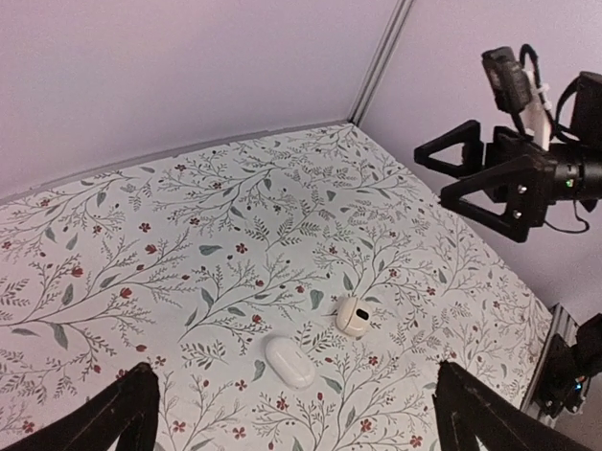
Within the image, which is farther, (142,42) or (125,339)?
(142,42)

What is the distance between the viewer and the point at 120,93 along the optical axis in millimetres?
422

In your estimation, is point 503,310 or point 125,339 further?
point 503,310

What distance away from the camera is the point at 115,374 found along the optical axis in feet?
0.94

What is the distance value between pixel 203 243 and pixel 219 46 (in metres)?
0.33

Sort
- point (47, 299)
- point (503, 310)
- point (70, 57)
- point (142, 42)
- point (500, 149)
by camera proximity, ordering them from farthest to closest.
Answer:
1. point (503, 310)
2. point (142, 42)
3. point (70, 57)
4. point (47, 299)
5. point (500, 149)

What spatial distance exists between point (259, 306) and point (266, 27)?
0.47 metres

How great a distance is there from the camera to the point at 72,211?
40.0 cm

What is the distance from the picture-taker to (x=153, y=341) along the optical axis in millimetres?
328

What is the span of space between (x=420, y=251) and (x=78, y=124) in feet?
2.02

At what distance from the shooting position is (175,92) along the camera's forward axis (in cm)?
49.0

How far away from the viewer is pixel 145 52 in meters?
0.40

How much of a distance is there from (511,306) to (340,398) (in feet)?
1.38

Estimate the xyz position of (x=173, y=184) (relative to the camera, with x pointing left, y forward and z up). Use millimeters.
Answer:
(205, 498, 66)

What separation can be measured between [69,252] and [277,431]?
341 mm

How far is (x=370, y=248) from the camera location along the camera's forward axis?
534 mm

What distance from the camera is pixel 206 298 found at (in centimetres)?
38.7

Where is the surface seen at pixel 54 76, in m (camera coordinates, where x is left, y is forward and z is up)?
(0.340, 0.328, 0.205)

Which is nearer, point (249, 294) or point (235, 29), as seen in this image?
point (249, 294)

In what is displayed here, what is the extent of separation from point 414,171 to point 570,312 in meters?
0.54

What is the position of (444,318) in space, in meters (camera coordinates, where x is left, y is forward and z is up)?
(-0.230, 0.478, -0.150)

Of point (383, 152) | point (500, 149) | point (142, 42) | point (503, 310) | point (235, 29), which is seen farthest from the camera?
point (383, 152)

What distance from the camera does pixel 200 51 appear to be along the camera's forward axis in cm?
46.4
